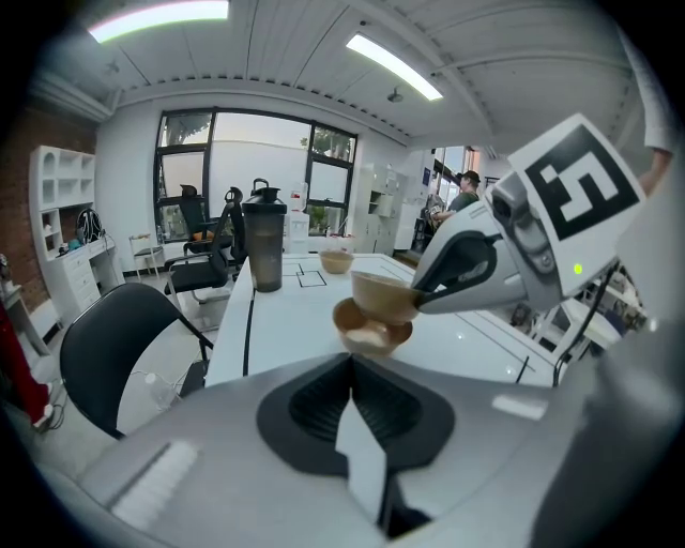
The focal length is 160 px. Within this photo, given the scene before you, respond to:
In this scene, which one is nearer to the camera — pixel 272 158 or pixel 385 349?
pixel 385 349

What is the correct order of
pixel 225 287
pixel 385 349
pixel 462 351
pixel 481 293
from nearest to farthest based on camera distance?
pixel 481 293 < pixel 385 349 < pixel 462 351 < pixel 225 287

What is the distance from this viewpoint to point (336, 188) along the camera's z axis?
2.981 m

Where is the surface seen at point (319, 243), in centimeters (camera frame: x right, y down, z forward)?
(-48.1, -52.3, 282.4)

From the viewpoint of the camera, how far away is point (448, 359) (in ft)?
0.721

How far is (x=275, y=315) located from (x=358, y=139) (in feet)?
11.906

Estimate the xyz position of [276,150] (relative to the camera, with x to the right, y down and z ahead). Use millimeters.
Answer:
(-1164, -2046, 2187)

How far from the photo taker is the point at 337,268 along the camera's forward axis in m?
0.466

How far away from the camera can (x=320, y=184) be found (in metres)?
2.802

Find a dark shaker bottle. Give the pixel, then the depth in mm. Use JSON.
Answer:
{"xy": [265, 249], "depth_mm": 301}

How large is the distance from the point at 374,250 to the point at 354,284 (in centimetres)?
301.1

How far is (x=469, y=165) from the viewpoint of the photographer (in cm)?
470.8

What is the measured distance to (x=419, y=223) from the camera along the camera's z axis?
354.1 centimetres

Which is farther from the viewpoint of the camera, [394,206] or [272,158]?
[394,206]

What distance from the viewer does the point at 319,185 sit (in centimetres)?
280.0

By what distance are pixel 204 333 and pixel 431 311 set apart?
166.3cm

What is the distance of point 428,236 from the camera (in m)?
3.580

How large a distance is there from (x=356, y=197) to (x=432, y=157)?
2708mm
